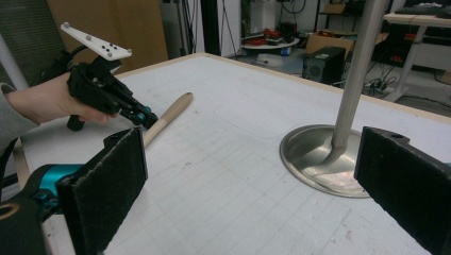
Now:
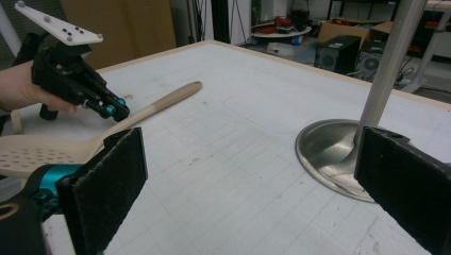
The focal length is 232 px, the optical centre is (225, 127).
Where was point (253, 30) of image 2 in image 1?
[243, 42]
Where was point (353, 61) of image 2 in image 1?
[339, 71]
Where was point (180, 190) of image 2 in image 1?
[174, 191]
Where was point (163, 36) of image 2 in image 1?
[155, 49]
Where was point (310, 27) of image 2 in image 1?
[297, 38]
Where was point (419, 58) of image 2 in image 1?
[401, 68]
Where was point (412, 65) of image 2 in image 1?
[394, 74]
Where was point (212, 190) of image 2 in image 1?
[203, 191]
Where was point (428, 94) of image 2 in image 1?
[408, 101]
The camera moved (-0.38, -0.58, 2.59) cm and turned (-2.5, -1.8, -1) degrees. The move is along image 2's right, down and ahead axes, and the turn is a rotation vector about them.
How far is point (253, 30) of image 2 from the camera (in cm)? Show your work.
Match in image 1: (243, 42)
Lens distortion: small
With the camera's turn undone = (243, 42) rotated by (2.5, 1.8, 1) degrees = (252, 30)
Disparity in x = 252 - 253 = -1 px, too small to triangulate
Estimated depth ~ 285.7 cm
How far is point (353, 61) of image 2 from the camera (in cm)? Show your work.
Match in image 1: (339, 71)
Lens distortion: small
With the camera's turn undone = (339, 71) rotated by (2.5, 1.8, 1) degrees = (351, 61)
Disparity in x = 351 - 353 = -2 px, too small to triangulate
Estimated depth ~ 171.8 cm
